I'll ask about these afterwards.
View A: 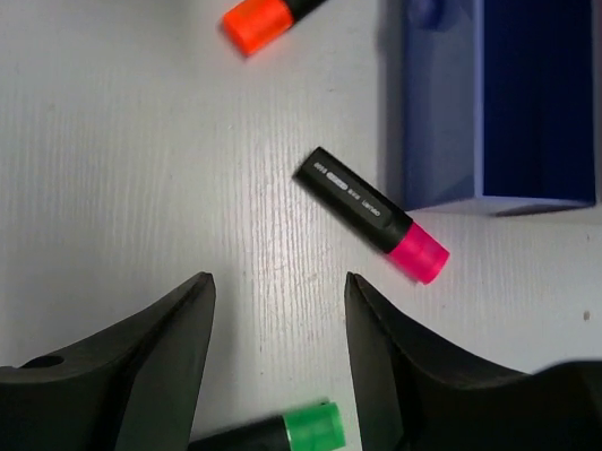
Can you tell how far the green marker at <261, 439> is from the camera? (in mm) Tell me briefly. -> 237 mm.
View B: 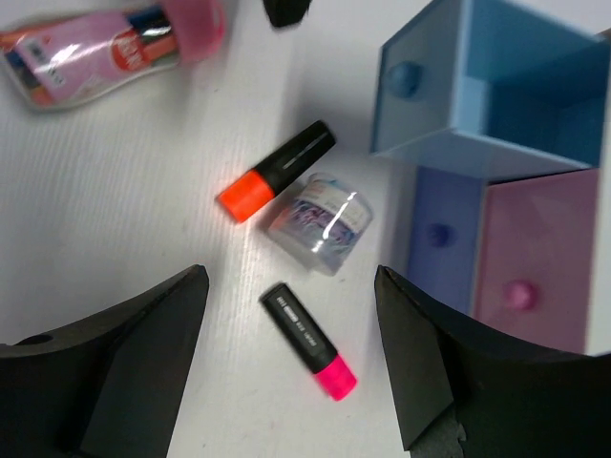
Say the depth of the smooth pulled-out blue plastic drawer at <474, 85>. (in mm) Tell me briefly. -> Roughly 262 mm from the viewpoint.
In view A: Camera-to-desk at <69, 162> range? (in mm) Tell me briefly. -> 236 mm.
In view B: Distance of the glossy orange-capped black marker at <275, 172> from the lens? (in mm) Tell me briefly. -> Depth: 281 mm.
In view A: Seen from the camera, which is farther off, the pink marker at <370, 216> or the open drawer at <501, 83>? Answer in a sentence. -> That's the open drawer.
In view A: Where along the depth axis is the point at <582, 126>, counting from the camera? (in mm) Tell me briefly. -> Somewhere near 248 mm.
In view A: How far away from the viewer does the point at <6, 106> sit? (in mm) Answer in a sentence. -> The depth is 230 mm.
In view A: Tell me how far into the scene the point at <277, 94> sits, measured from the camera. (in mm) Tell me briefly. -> 267 mm or so.
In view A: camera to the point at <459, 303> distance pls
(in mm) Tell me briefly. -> Roughly 287 mm from the viewpoint.
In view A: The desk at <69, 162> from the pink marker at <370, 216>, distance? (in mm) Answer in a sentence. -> I get 169 mm.
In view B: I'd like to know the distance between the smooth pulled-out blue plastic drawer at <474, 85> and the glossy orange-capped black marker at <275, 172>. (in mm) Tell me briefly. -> Estimated: 154 mm.
